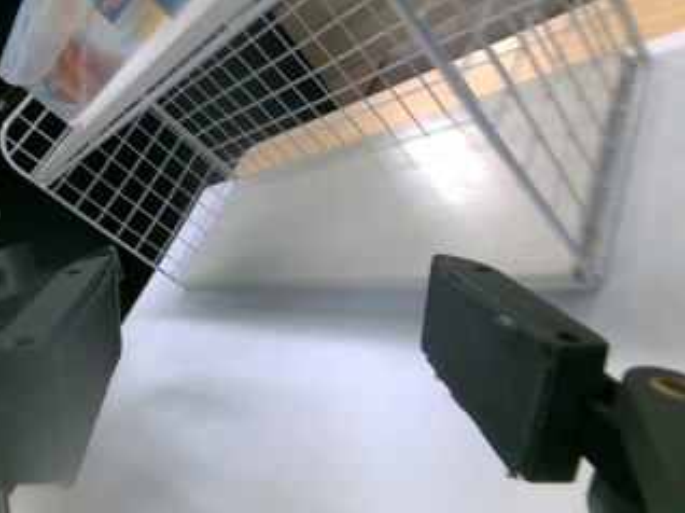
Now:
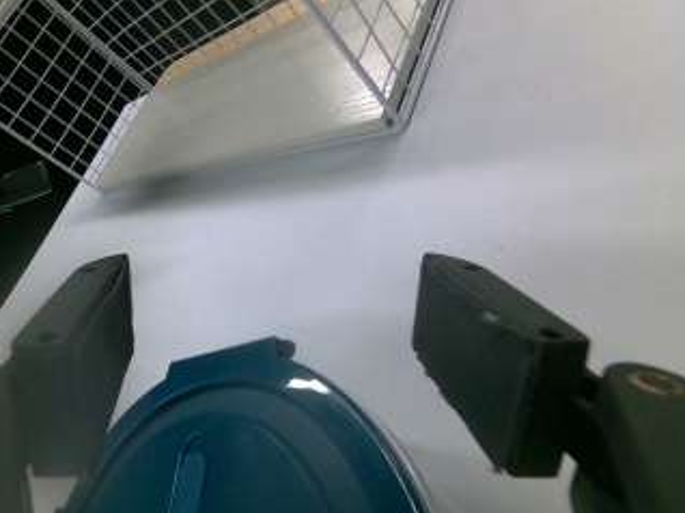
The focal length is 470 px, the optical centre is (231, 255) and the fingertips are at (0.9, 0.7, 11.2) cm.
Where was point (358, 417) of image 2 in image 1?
out of view
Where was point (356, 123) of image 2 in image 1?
[530, 271]
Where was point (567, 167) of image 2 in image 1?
out of view
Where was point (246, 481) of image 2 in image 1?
out of view
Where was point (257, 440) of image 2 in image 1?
out of view
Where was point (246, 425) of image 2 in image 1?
out of view
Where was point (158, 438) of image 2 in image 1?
out of view
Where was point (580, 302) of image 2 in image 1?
out of view
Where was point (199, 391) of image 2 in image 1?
out of view
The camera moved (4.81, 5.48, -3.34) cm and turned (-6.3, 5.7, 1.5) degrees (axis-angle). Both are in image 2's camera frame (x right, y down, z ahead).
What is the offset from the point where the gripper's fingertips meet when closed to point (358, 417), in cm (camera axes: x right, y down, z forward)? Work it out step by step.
In image 1: out of view, so can't triangulate
Depth ≈ 11.9 cm
Right of the camera = (x − centre x) × depth / focal length = (358 − 231) × 11.9 / 470 = 3.2 cm
Down from the camera = (y − centre y) × depth / focal length = (417 − 255) × 11.9 / 470 = 4.1 cm
Offset = (right, down, depth) − fingertips = (3.2, 4.1, 11.9) − (0.9, 0.7, 11.2) = (2.3, 3.4, 0.7) cm
Between the fingers? no
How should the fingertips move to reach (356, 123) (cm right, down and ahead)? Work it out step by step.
In image 1: (530, 271)
Lens distortion: small
Corrected for the turn = (530, 271) rotated by (6.3, -5.7, -1.5) degrees = (468, 213)
Parallax in x = 468 − 356 = 112 px
Pixels from centre = 468 − 231 = 237 px
Depth = (focal length × move right − pixels from centre × move ahead) / parallax = (470 × 4.81 − 237 × (-3.34)) / 112 = (2260.7 − (-791.58)) / 112 = 3052.28 / 112 = 27.3 cm
Right of the camera = (x − centre x) × depth / focal length = (356 − 231) × 27.3 / 470 = 7.3 cm
Down from the camera = (y − centre y) × depth / focal length = (123 − 255) × 27.3 / 470 = -7.7 cm
Offset = (right, down, depth) − fingertips = (7.3, -7.7, 27.3) − (0.9, 0.7, 11.2) = (6.4, -8.4, 16.1) cm
Between the fingers? no
